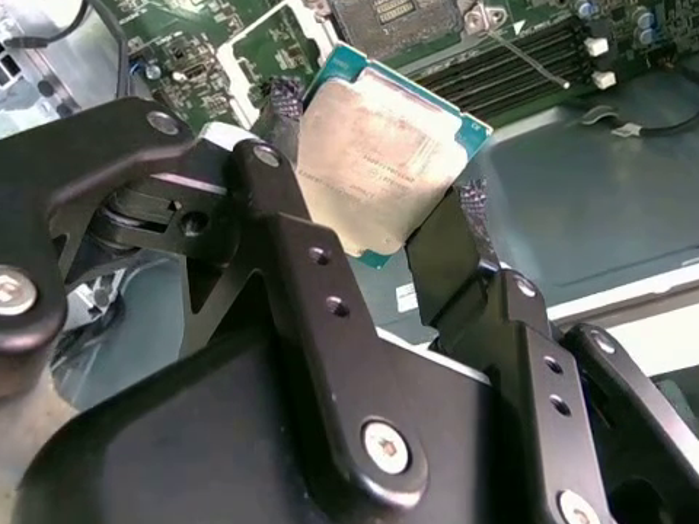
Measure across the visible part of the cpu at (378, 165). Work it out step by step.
Real size ≈ 4.2 cm
Opposite edges: (299, 118), (439, 202)
Apparent size = √((439 - 299)² + (202 - 118)²) = 163 px
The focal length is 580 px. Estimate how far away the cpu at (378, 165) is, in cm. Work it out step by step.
Depth = focal length · real size / apparent size = 580 · 4.2 / 163 = 14.9 cm
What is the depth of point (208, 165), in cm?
10.9
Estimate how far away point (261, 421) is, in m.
0.066
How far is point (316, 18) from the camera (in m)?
0.295
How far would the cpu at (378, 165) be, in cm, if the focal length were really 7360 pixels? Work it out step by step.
Depth = focal length · real size / apparent size = 7360 · 4.2 / 163 = 189.6 cm
